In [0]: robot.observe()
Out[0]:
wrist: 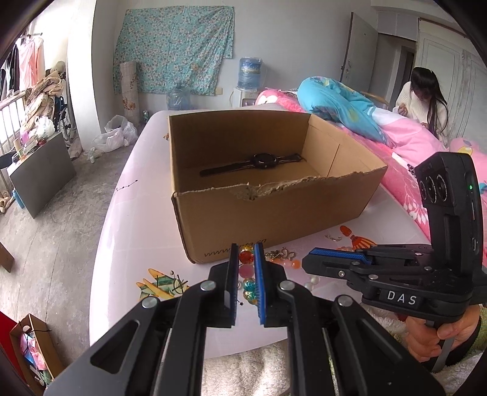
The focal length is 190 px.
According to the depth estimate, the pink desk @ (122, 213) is 0.253 meters from the camera.
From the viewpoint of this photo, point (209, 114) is 0.305 meters away.
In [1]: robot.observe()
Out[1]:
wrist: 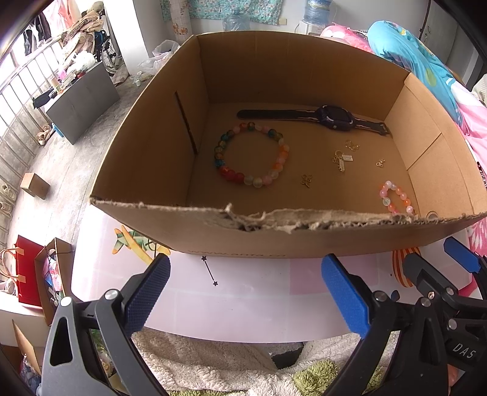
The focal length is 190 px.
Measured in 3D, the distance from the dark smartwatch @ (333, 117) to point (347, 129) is 0.027 meters.
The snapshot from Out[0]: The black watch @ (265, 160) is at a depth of 0.372 meters.
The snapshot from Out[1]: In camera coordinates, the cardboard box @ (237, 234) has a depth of 0.076 meters.
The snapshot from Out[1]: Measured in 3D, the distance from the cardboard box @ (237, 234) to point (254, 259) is 0.089 meters.
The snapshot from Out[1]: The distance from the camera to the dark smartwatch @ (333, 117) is 0.206 meters.
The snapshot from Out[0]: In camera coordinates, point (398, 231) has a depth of 0.270 meters.
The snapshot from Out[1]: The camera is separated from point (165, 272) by 0.095 meters.
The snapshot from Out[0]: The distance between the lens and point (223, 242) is 0.194 meters.
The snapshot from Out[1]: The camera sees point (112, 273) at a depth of 0.148 meters.
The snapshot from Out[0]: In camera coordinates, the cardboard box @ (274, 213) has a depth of 0.188 meters.
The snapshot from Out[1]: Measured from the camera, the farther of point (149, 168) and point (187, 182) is point (187, 182).
